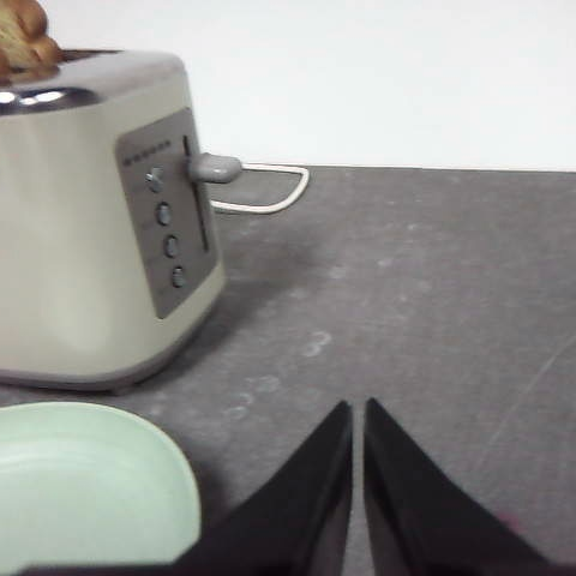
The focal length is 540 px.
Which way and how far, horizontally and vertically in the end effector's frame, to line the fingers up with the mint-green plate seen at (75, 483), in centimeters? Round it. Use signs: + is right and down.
(-14, 12)

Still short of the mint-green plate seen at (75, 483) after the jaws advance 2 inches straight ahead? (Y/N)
Y

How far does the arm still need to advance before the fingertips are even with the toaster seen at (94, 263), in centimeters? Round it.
17

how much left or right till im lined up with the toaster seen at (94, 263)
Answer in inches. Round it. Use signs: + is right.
-5

